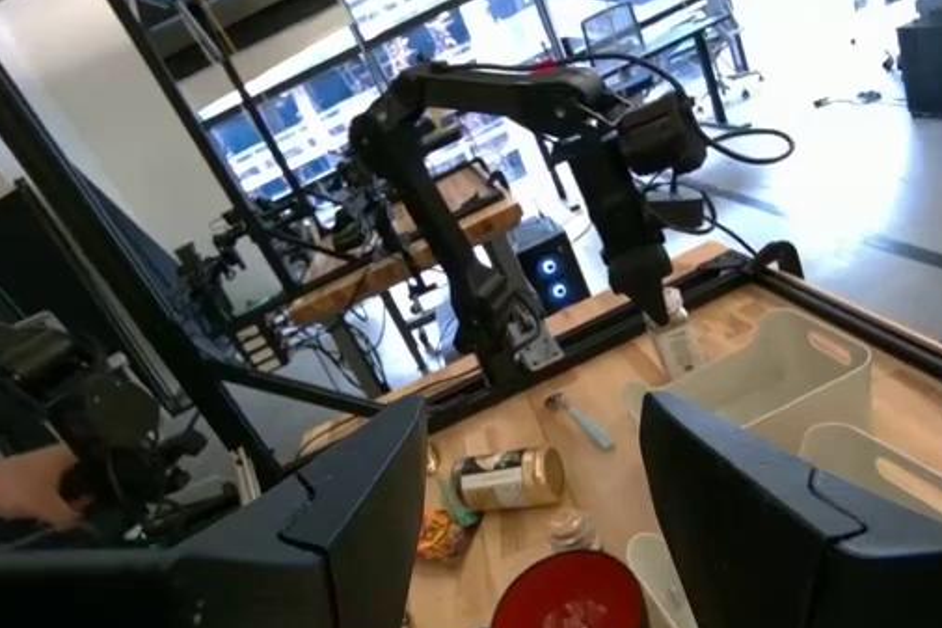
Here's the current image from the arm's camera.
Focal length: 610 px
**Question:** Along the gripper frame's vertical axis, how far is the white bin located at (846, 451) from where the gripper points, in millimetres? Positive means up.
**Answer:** -188

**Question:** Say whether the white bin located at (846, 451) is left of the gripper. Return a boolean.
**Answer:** false

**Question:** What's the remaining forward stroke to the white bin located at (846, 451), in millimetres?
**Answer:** 285

